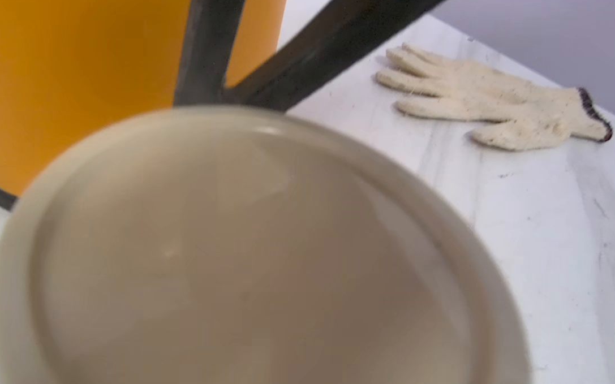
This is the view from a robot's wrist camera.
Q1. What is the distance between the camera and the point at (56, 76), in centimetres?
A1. 15.2 cm

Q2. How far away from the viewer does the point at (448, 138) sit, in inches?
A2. 14.9 in

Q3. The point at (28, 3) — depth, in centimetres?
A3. 13.0 cm

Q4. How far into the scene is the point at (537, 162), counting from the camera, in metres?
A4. 0.391 m

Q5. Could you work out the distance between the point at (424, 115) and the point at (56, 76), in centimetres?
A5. 32.0 cm

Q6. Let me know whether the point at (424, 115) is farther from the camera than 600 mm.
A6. no

